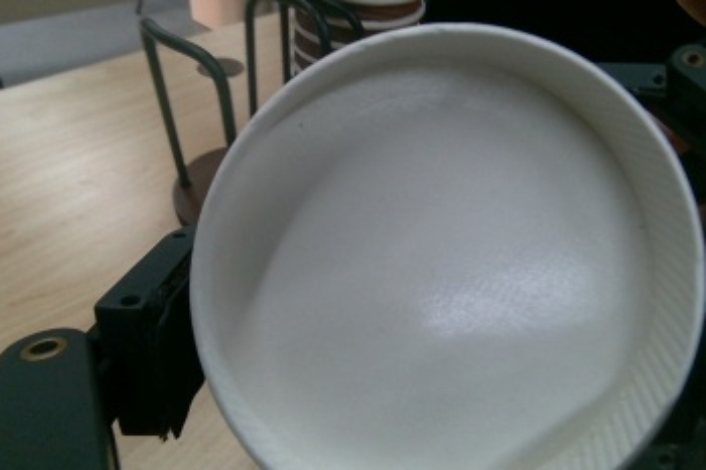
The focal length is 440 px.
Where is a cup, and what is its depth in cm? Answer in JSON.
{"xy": [446, 265], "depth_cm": 8.1}
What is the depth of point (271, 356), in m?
0.080
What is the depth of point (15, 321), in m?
0.238
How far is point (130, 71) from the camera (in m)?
0.440
